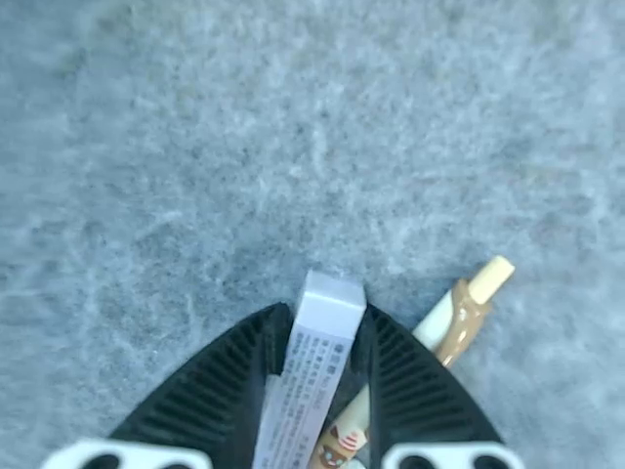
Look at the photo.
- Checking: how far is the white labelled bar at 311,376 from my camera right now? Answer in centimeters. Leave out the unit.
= 11
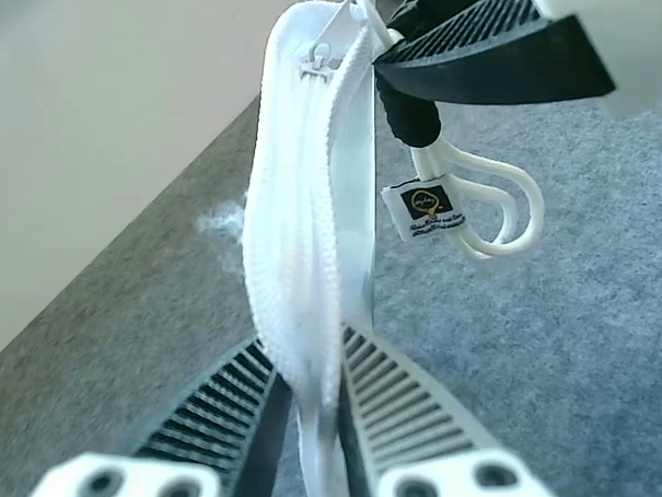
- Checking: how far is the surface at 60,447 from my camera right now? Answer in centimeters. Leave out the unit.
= 37
